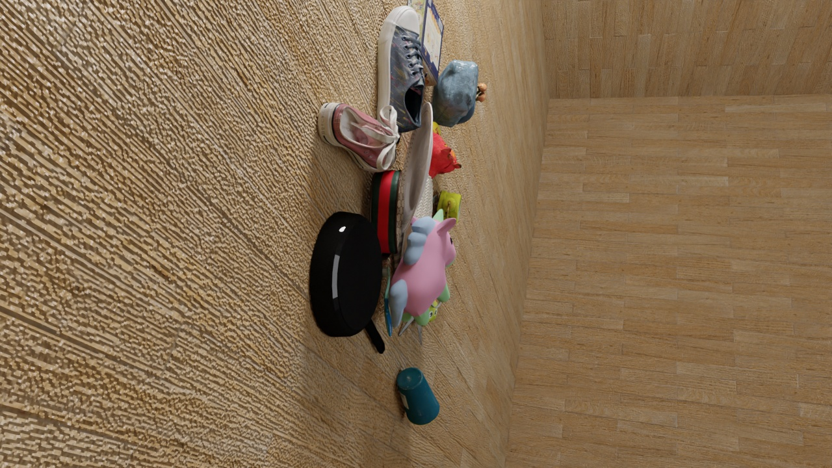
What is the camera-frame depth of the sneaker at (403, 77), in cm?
108.2
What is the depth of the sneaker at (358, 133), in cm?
96.6
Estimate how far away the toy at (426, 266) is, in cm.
112.4
